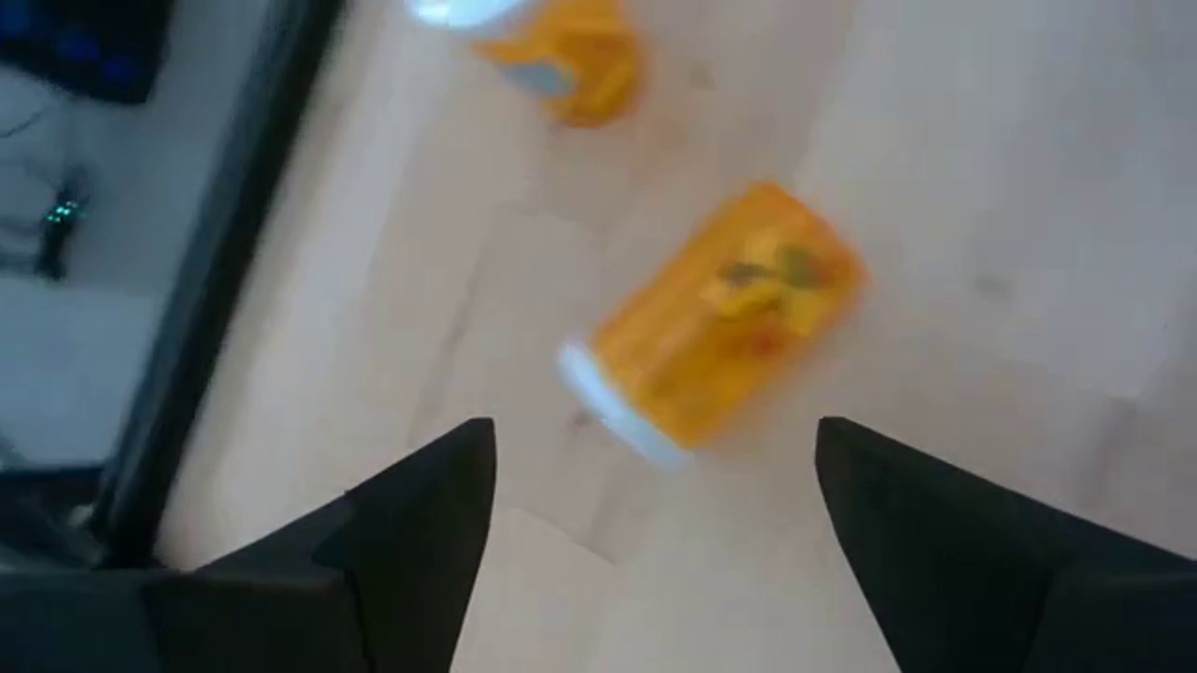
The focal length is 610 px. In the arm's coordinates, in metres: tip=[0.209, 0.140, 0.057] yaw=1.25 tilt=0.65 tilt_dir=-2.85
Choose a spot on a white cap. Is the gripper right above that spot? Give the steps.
White cap: at (605, 400)
Where the gripper would land: (736, 445)
Error right in the picture ≈ -0.021 m
Error up in the picture ≈ 0.011 m
Picture right, in the arm's axes = (cos(yaw), sin(yaw)) = (cos(1.25), sin(1.25)) = (0.315, 0.949)
Picture up, in the arm's axes = (-sin(yaw), cos(yaw)) = (-0.949, 0.315)
Move = error right × picture right + error up × picture up = -0.021 × (0.315, 0.949) + 0.011 × (-0.949, 0.315) = (-0.017, -0.016) m
Target = tip + move = (0.209, 0.140) + (-0.017, -0.016) = (0.192, 0.124) m
Length of the move = √((-0.017)² + (-0.016)²) = 0.023 m
Lined up (within 0.02 m)? 0.023 ≥ 0.02, so no
